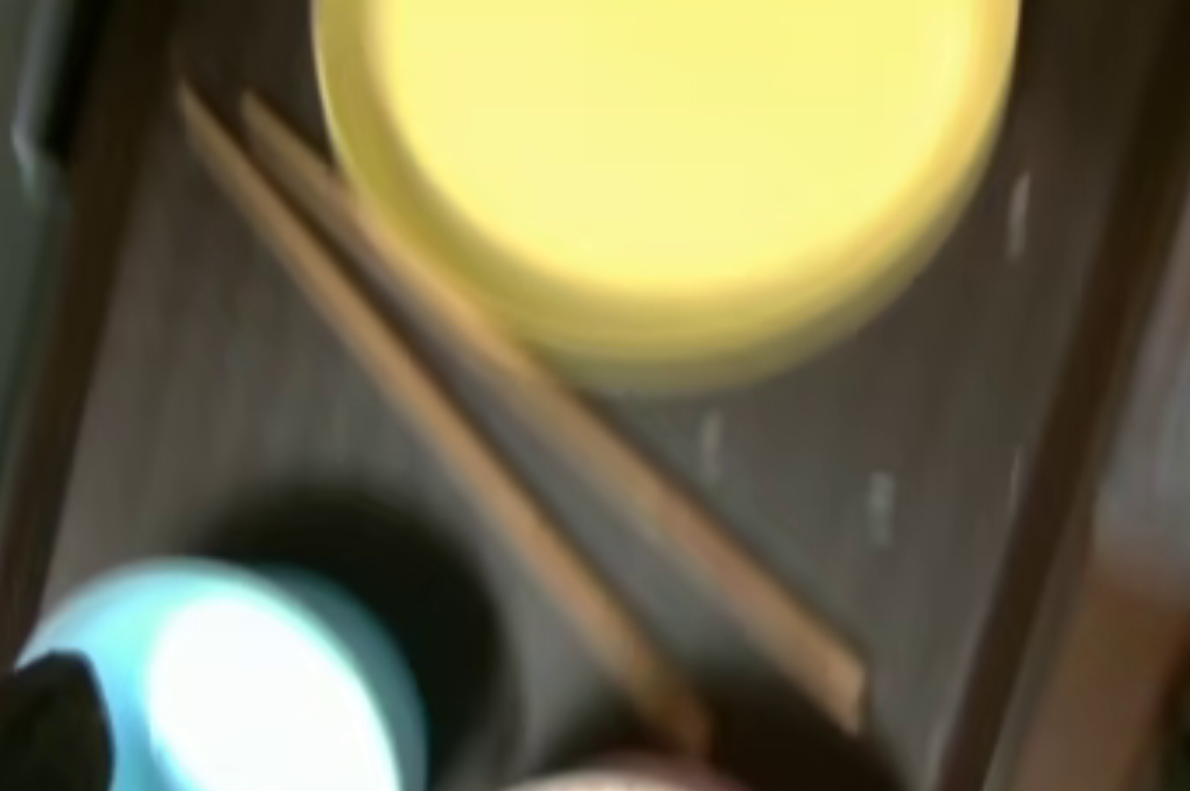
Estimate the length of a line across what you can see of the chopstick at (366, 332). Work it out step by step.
True size ≈ 24.2 cm
Opposite edges: (179, 104), (704, 746)
Size in pixels = √((704 - 179)² + (746 - 104)²) = 829 px
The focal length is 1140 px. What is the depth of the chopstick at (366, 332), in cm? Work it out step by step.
Distance = focal length · true size / size in pixels = 1140 · 24.2 / 829 = 33.3 cm
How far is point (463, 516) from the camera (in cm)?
32.5
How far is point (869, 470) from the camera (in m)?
0.30
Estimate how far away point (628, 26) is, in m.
0.31
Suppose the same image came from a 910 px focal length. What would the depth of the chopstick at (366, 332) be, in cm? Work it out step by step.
Distance = focal length · true size / size in pixels = 910 · 24.2 / 829 = 26.6 cm
